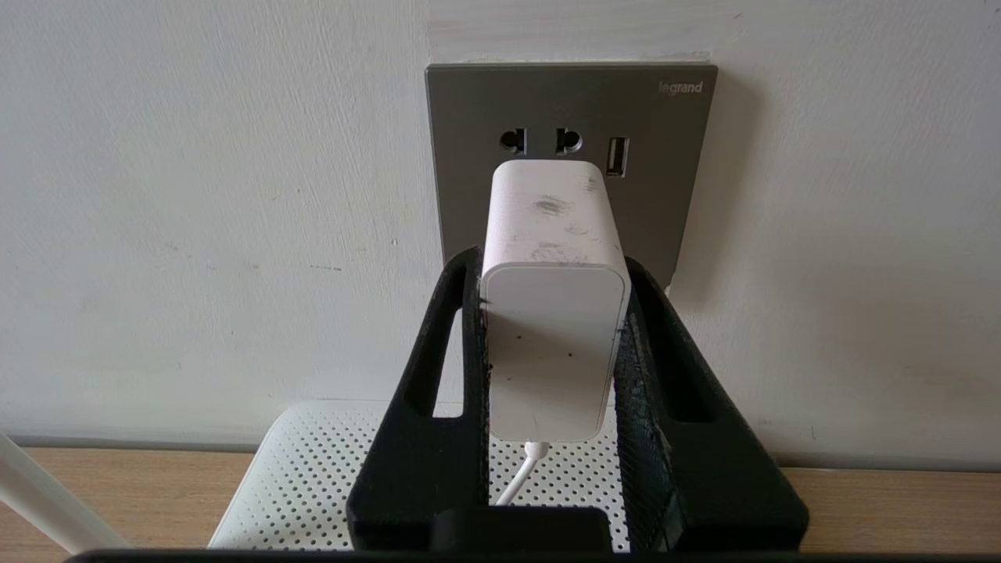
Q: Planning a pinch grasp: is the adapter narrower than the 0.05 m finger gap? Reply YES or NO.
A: YES
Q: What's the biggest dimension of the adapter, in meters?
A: 0.073
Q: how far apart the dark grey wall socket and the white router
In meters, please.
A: 0.173
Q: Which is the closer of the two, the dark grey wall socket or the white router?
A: dark grey wall socket
